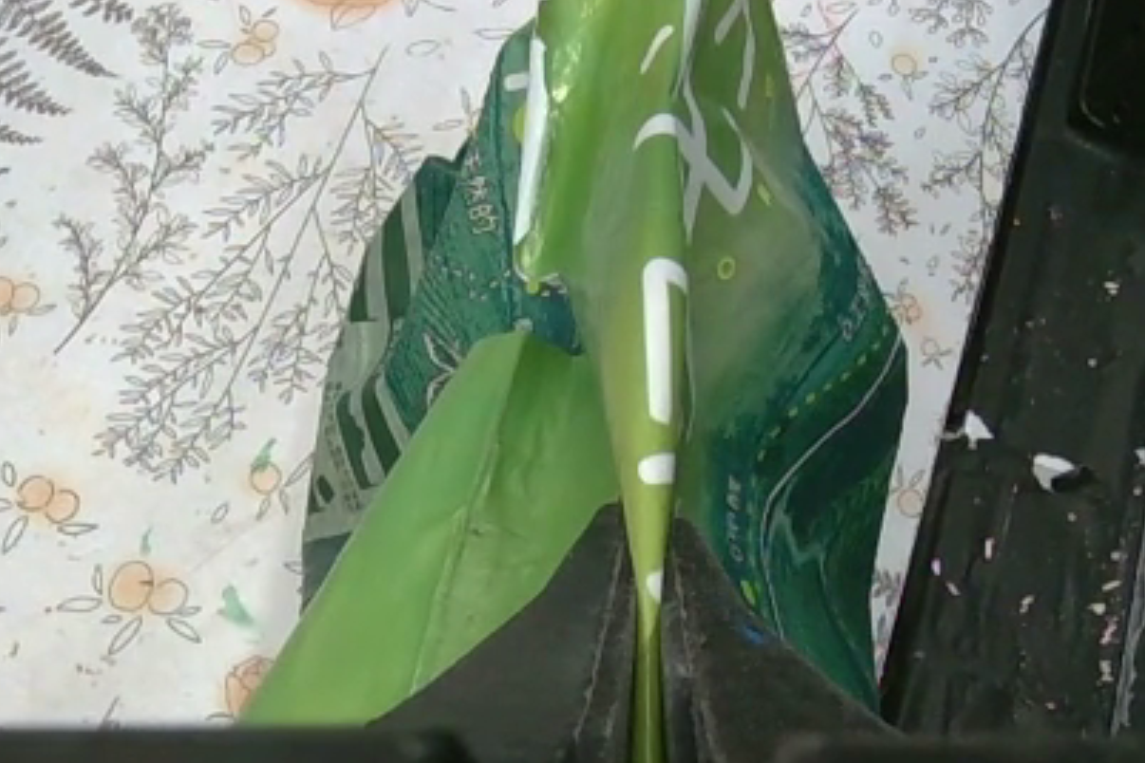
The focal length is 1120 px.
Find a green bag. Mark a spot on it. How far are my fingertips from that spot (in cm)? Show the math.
Where the fingertips would meet: pixel (650, 538), depth ≈ 14.9 cm
Green bag: pixel (622, 306), depth ≈ 12.8 cm
Forward = object depth - fingertip depth = 12.8 - 14.9 = -2.1 cm
Right of the fingertips ≈ -0.3 cm
Down from the fingertips ≈ -2.9 cm
Total distance = √(forward² + right² + down²) = √((-2.1)² + (-0.3)² + (-2.9)²) = 3.6 cm
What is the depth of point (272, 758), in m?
0.033
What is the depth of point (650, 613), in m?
0.105
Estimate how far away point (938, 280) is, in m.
0.361
